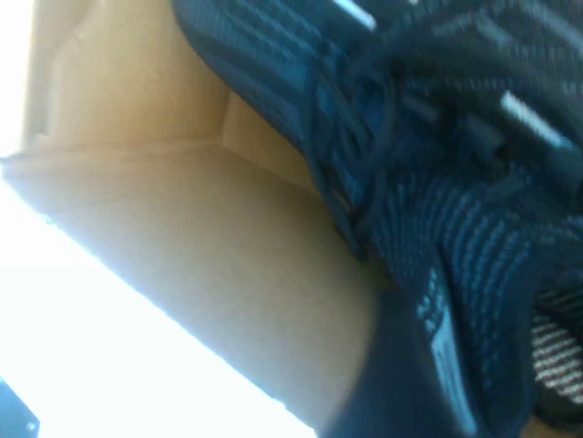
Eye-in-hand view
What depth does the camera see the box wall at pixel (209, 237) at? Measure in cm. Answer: Around 19.7 centimetres.
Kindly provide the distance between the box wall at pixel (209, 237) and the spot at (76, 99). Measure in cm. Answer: Roughly 7.3 centimetres.
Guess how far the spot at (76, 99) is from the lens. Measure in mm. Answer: It's 206 millimetres away.
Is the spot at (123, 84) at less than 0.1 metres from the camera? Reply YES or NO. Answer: NO
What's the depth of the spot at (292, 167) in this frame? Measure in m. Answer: 0.269 metres.
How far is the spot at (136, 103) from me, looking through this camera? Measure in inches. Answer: About 9.1 inches from the camera.
